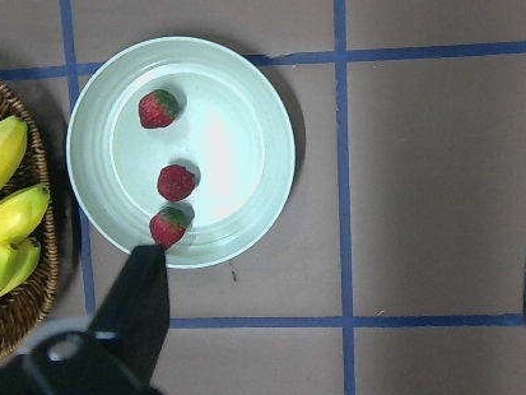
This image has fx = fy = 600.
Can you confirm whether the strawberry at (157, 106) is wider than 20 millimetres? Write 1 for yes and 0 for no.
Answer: 1
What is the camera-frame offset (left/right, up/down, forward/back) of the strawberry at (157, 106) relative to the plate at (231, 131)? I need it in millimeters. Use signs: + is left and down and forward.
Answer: [57, -22, -24]
